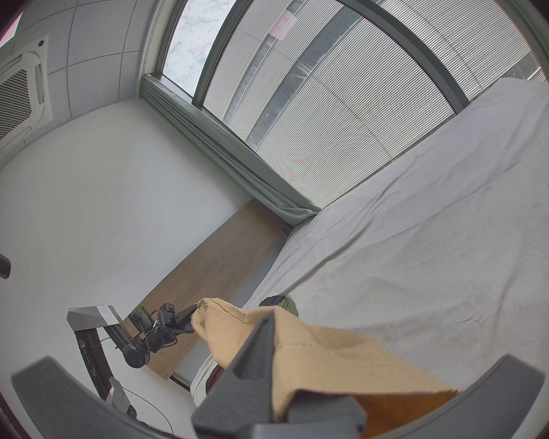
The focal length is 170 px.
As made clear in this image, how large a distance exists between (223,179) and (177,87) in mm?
1281

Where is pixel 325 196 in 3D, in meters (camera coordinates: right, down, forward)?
(0.411, -0.192, 1.313)

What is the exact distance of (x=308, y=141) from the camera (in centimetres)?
115.4

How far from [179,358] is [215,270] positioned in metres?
0.59

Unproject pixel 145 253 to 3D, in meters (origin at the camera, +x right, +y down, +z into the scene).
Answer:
(-0.819, 0.209, 0.883)

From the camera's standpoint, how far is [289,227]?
157.2 centimetres

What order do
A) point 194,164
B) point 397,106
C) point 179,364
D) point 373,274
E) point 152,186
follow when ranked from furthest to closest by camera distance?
point 194,164, point 152,186, point 397,106, point 179,364, point 373,274

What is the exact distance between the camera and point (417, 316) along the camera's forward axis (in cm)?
21.4

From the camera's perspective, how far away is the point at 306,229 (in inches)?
48.43

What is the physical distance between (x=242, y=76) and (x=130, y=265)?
1.59 meters

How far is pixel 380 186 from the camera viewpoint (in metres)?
0.76

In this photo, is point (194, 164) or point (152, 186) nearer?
point (152, 186)

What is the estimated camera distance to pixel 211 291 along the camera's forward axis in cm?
96.5

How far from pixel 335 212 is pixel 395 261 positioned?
0.69 meters

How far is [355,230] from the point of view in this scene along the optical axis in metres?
0.66

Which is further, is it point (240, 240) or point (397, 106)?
point (240, 240)

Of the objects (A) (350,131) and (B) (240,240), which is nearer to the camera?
(A) (350,131)

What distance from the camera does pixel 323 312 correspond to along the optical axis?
0.43 metres

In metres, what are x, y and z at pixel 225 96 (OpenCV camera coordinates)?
(-0.438, -1.096, 1.259)

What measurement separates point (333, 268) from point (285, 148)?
3.336 feet

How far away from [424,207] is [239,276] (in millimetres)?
1088

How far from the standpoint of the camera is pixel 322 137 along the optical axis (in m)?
1.10

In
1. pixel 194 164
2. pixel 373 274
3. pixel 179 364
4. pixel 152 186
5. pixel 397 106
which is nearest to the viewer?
pixel 373 274
